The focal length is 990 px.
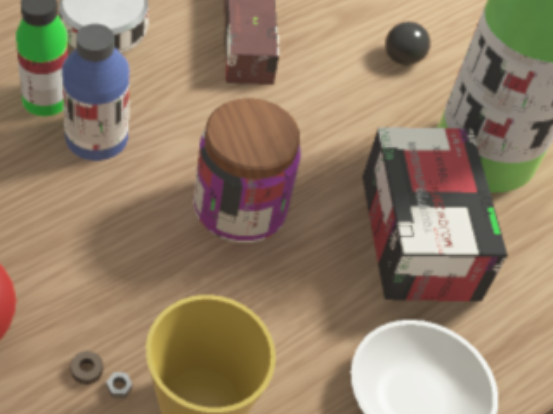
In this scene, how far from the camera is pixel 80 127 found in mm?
801

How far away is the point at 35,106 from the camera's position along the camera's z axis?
2.776ft

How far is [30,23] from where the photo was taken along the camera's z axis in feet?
2.541

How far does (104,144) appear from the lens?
0.819 metres

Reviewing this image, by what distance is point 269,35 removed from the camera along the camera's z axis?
89.5 cm

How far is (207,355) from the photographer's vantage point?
72.0 centimetres

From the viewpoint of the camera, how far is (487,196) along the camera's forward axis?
78.0 centimetres

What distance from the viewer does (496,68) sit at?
30.34 inches
